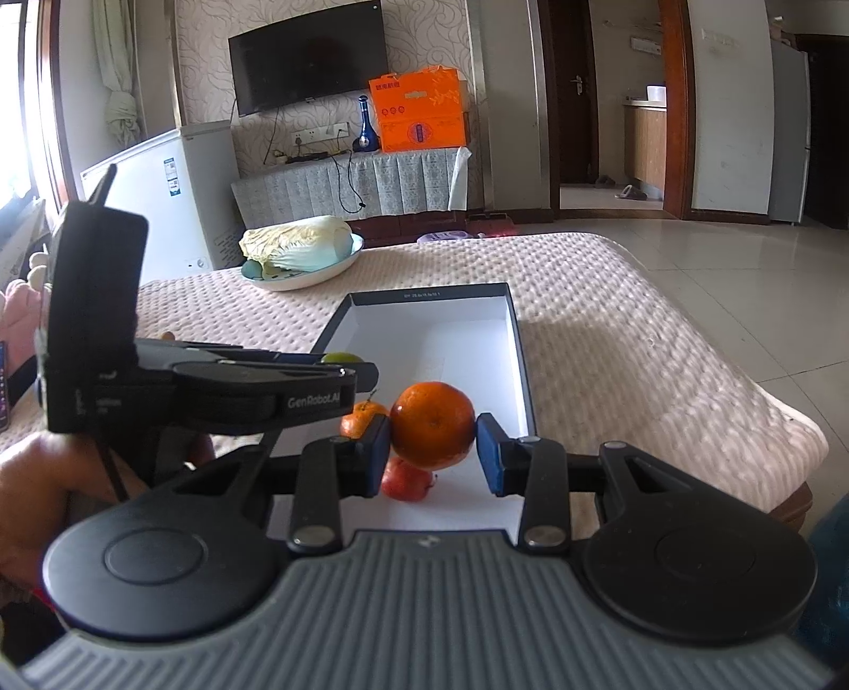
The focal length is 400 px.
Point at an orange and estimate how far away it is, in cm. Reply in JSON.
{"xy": [431, 417], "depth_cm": 13.6}
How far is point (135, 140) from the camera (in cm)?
183.1
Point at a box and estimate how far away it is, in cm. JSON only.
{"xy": [458, 334], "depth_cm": 39.4}
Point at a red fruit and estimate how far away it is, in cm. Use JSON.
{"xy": [405, 482], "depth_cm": 21.6}
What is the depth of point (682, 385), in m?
0.289
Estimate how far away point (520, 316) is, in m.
0.421
